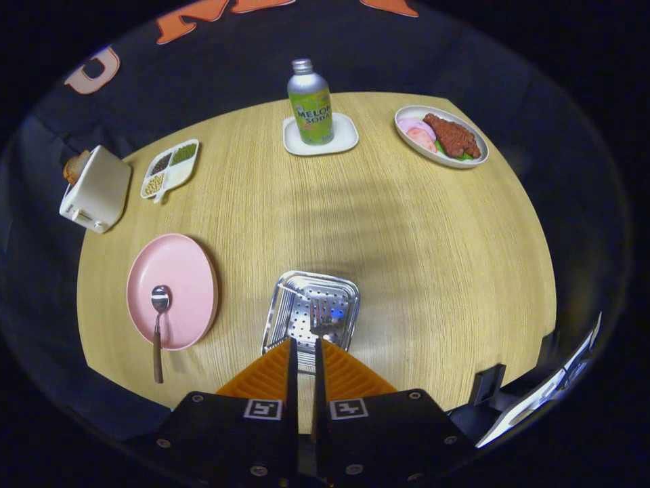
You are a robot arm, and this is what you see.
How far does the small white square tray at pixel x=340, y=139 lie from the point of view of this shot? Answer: 36.3 centimeters
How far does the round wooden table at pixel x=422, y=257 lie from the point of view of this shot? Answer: 27.8 centimeters
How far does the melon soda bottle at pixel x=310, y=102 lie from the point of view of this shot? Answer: 25.3 centimeters
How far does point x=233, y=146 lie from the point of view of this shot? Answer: 40.5 centimeters
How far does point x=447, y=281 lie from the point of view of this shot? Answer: 26.2 centimeters
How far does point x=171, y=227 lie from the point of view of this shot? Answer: 34.4 centimeters
